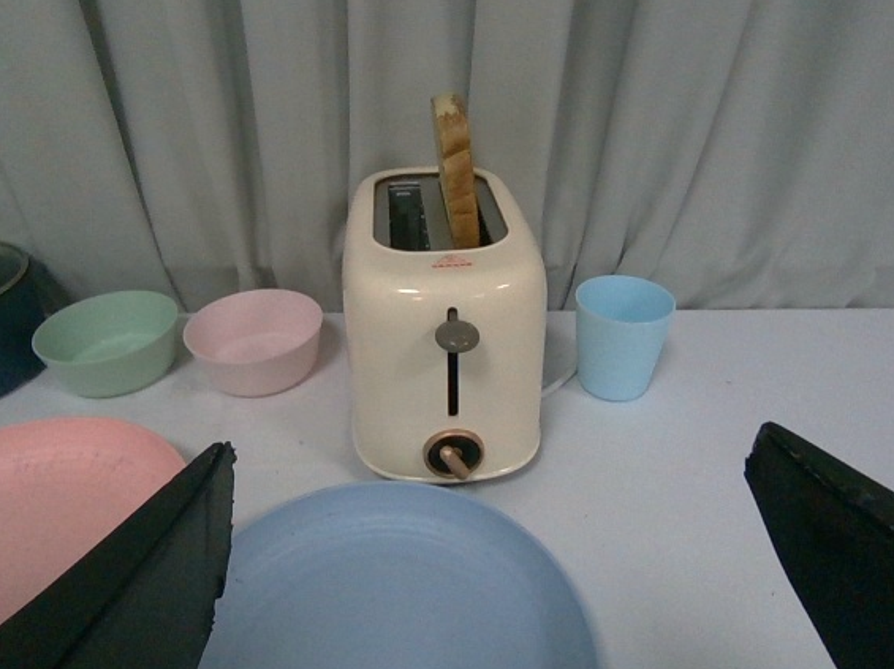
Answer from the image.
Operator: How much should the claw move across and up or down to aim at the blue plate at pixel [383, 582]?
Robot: 27mm to the left, 255mm down
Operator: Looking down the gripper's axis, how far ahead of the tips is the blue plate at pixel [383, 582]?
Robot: 160mm
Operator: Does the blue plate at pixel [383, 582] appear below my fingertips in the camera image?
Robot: yes
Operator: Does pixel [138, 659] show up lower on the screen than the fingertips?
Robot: yes
